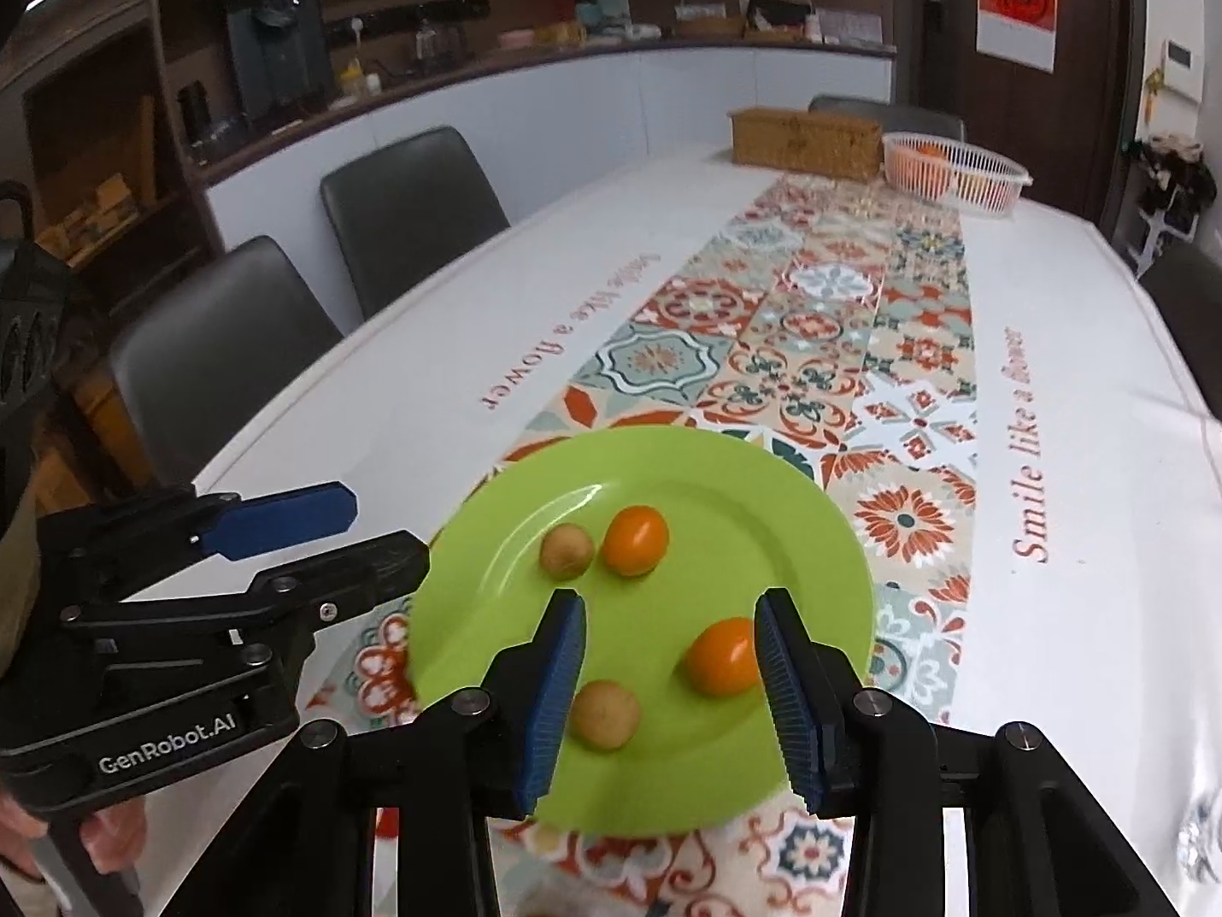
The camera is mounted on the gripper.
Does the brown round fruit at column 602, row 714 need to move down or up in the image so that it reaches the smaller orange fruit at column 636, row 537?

up

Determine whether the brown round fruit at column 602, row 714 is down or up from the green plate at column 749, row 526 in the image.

down

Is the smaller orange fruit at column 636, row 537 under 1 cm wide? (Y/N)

N

